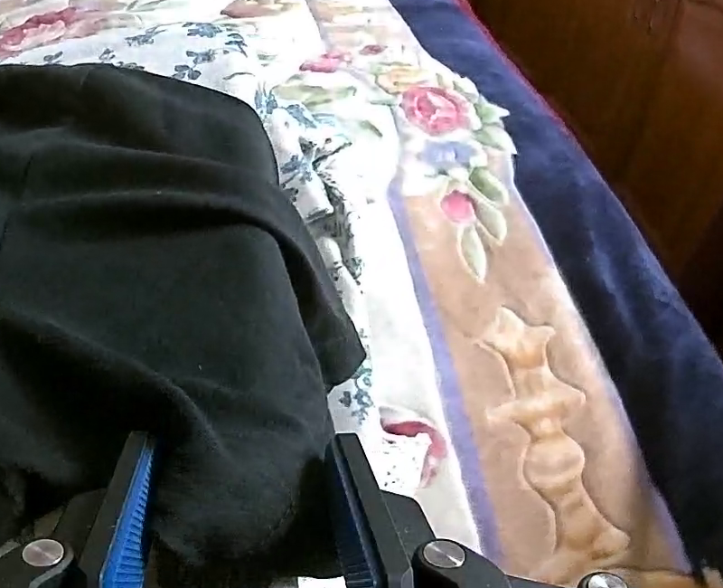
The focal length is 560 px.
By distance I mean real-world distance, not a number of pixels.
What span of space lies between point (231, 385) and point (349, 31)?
0.772m

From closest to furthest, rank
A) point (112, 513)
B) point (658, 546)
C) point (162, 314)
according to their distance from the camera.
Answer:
point (112, 513)
point (162, 314)
point (658, 546)

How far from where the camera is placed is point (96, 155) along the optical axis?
16.4 cm

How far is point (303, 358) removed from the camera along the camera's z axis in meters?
0.131

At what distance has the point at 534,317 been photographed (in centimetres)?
40.8

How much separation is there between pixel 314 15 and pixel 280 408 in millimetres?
837

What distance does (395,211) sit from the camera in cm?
47.6

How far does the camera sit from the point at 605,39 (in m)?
1.284

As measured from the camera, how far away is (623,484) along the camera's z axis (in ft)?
1.037

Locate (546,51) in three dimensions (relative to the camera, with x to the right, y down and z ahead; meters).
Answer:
(0.591, -0.723, 1.551)

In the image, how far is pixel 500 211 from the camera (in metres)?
0.491

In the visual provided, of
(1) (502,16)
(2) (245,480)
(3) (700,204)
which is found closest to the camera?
(2) (245,480)

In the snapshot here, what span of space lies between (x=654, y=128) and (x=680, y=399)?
1.099 meters

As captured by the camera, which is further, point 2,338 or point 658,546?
point 658,546

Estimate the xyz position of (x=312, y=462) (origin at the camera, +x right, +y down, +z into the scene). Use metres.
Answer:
(-0.009, 0.035, 0.114)

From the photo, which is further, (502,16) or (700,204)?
(502,16)

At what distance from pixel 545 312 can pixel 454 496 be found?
169mm

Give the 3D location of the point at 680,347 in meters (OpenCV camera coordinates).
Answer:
(0.242, 0.037, 0.374)

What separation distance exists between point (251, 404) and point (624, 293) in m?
0.390

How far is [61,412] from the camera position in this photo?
11.4 centimetres

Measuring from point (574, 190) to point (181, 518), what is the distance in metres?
0.507

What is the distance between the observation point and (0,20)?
932 millimetres

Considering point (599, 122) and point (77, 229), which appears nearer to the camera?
point (77, 229)
